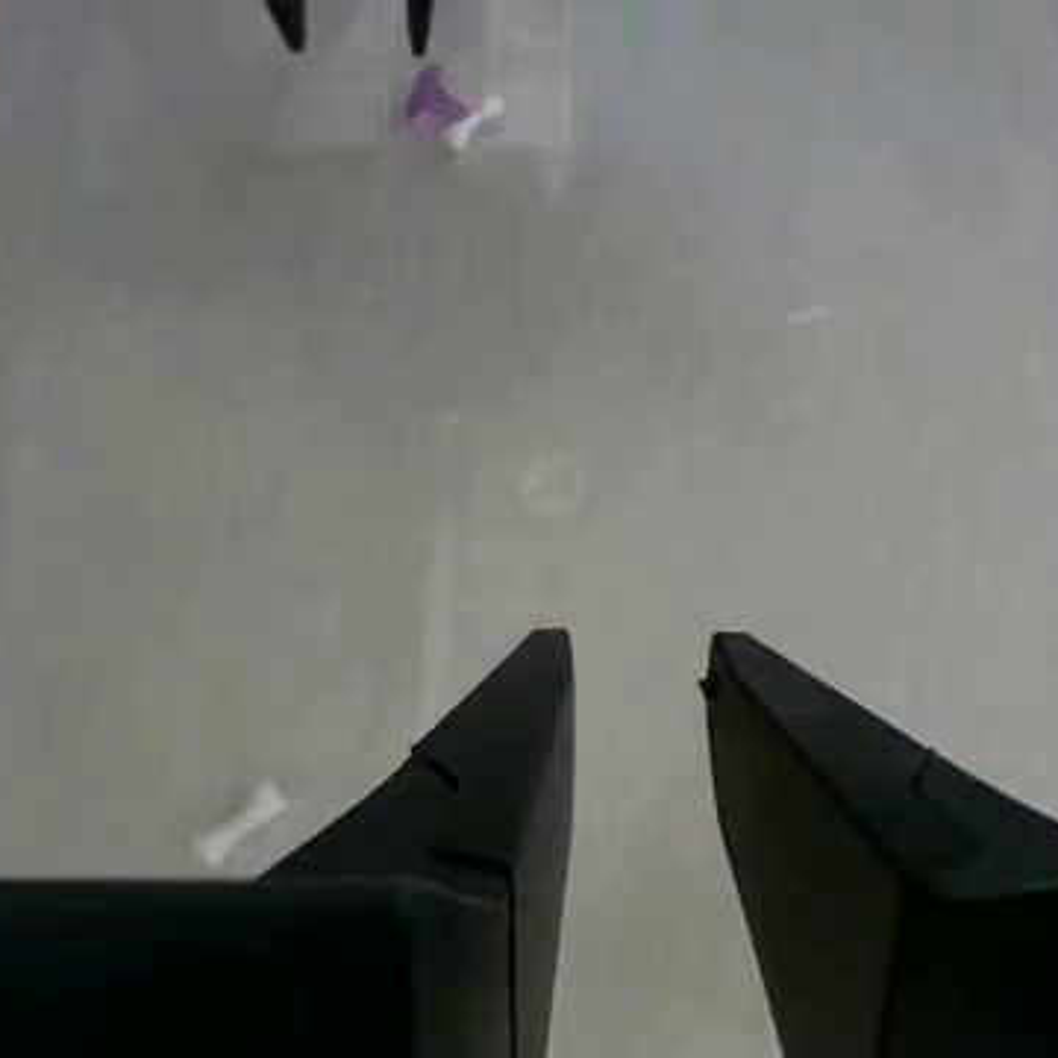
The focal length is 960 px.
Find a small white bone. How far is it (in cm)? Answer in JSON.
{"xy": [227, 836], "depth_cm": 24.7}
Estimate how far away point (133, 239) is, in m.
0.315
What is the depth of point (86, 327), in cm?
30.3
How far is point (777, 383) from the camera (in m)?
0.291
